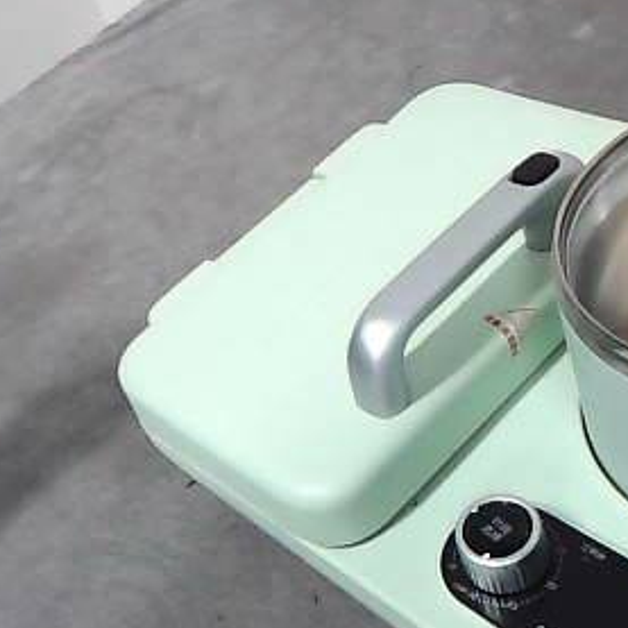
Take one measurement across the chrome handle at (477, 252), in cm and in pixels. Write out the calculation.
Real size ≈ 13.5 cm
Opposite edges: (354, 391), (567, 153)
Size in the image = √((567 - 354)² + (391 - 153)²) = 319 px
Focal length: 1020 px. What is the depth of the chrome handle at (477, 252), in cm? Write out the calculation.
Depth = focal length × real size / size in the image = 1020 × 13.5 / 319 = 43.2 cm
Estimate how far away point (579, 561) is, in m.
0.384
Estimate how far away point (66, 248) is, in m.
0.716
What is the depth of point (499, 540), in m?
0.379
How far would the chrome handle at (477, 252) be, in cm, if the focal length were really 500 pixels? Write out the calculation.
Depth = focal length × real size / size in the image = 500 × 13.5 / 319 = 21.2 cm
